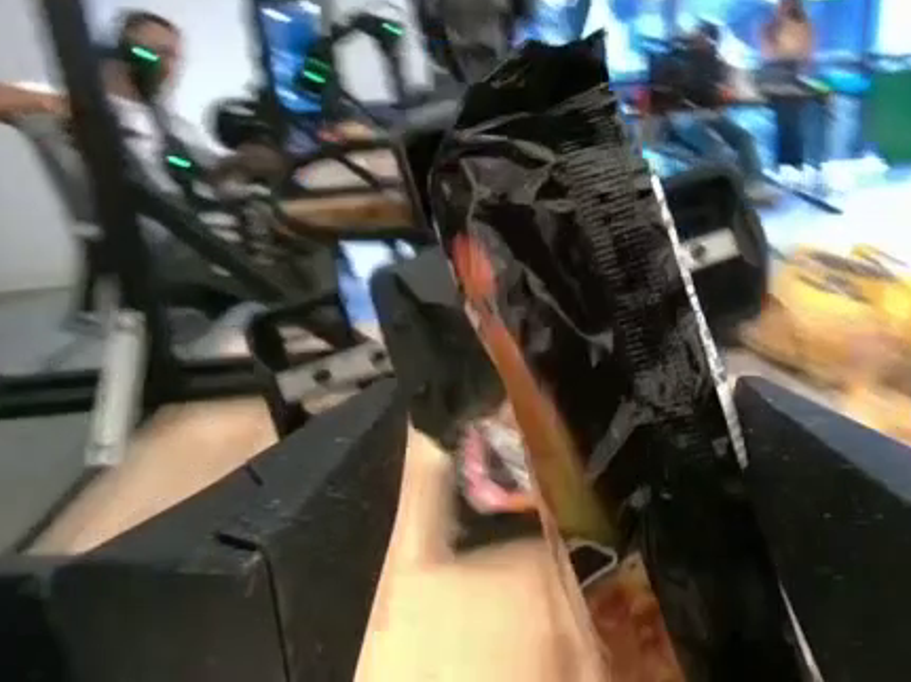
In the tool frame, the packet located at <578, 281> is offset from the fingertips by 0 cm to the left, 2 cm up and 1 cm forward.
